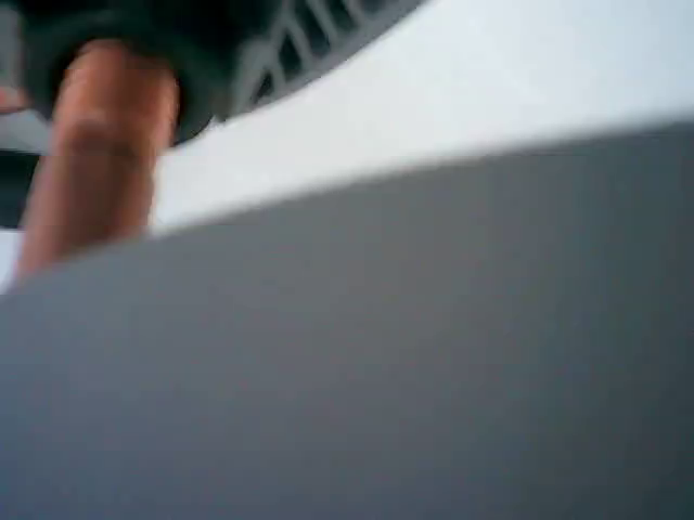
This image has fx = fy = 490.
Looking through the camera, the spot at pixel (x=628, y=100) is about 14.5 inches away.
